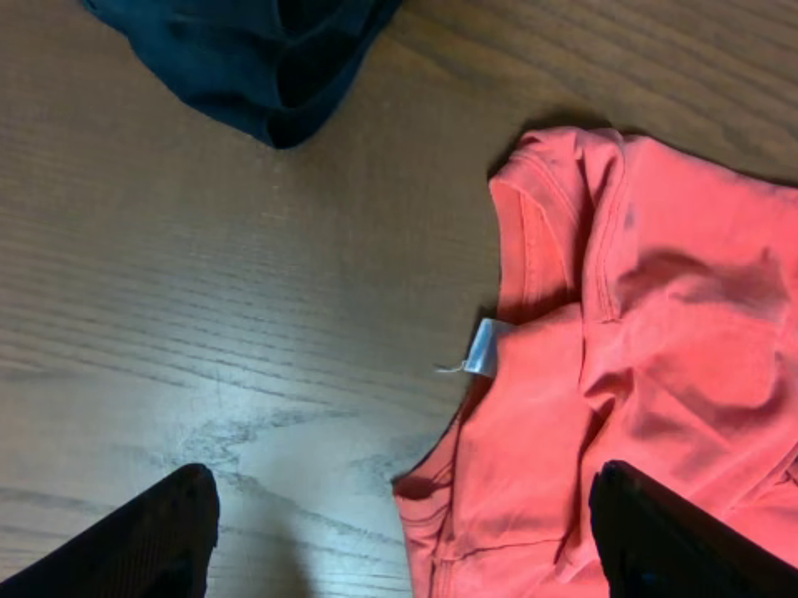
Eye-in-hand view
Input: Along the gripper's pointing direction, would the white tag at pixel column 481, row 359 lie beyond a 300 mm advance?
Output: no
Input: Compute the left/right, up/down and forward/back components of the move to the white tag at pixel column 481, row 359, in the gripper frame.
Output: It's 42 mm to the right, 89 mm down and 183 mm forward.
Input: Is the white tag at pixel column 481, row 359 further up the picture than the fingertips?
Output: Yes.
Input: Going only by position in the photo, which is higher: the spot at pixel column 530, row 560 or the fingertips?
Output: In the photo, the fingertips appear higher than the spot at pixel column 530, row 560.
